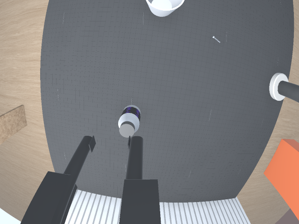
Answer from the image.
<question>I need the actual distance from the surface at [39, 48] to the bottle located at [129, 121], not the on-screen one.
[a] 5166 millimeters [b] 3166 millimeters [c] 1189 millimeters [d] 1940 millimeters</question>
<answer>c</answer>
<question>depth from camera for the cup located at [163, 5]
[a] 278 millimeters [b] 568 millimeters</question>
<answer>a</answer>
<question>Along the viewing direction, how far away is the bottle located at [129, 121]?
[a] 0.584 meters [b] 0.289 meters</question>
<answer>b</answer>
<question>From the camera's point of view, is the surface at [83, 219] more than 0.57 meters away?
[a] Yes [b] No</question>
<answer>b</answer>
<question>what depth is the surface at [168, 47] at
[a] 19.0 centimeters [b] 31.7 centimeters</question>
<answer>b</answer>
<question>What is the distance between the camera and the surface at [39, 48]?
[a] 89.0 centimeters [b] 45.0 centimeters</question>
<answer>a</answer>
